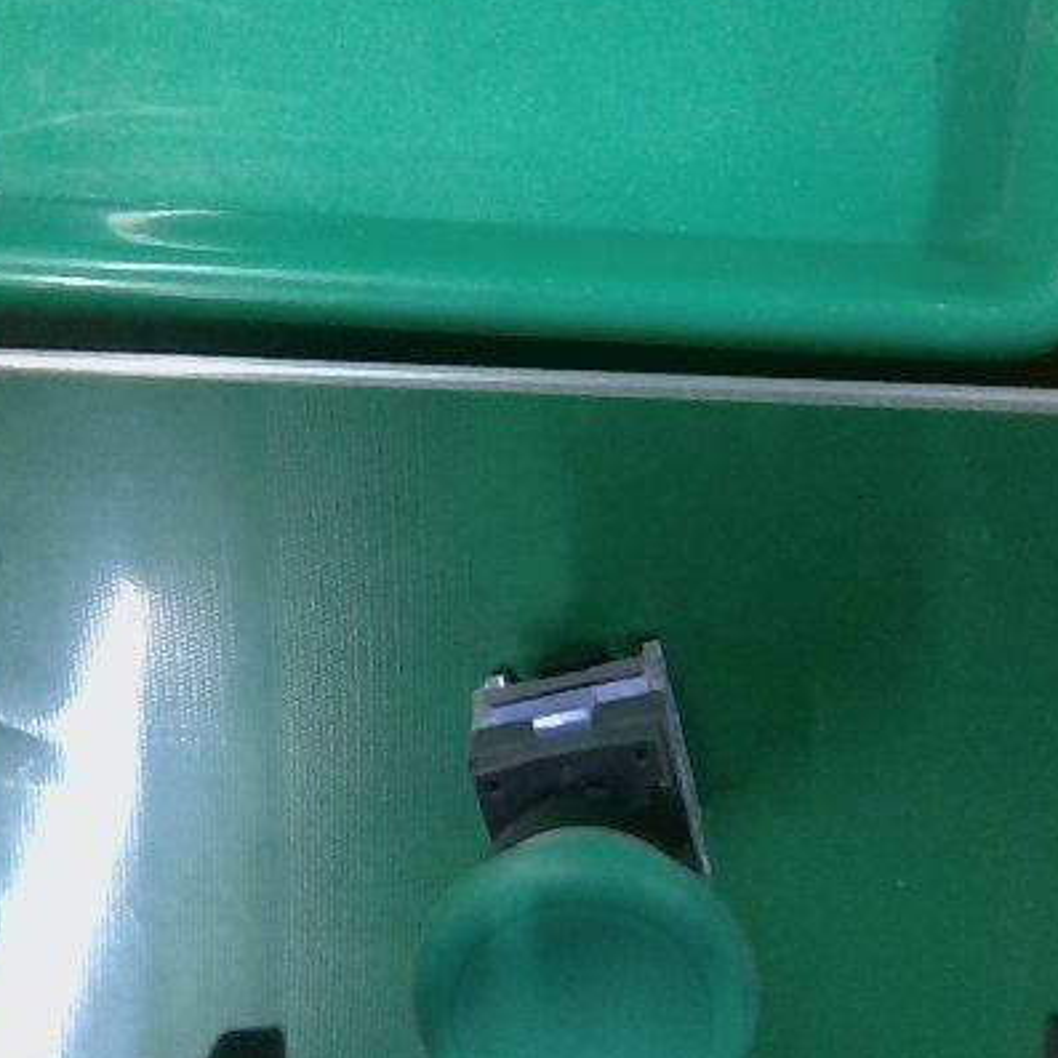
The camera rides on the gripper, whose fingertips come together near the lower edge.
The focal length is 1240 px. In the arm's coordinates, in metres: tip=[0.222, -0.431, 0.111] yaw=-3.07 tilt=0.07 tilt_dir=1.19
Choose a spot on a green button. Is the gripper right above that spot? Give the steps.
Green button: pixel (587, 974)
Going straight down, the gripper lands at: (656, 1048)
Error right in the picture: about -0.009 m
Error up in the picture: about 0.018 m
Picture right, in the arm's axes = (cos(yaw), sin(yaw)) = (cos(-3.07), sin(-3.07)) = (-0.997, -0.072)
Picture up, in the arm's axes = (-sin(yaw), cos(yaw)) = (0.072, -0.997)
Move = error right * picture right + error up * picture up = -0.009 * (-0.997, -0.072) + 0.018 * (0.072, -0.997) = (0.010, -0.017) m
Goal = tip + move = (0.222, -0.431) + (0.010, -0.017) = (0.232, -0.448) m
Length of the move = sqrt(0.010^2 + (-0.017)^2) = 0.01972 m
Lined up (within 0.02 m)? 0.01972 < 0.02, so yes
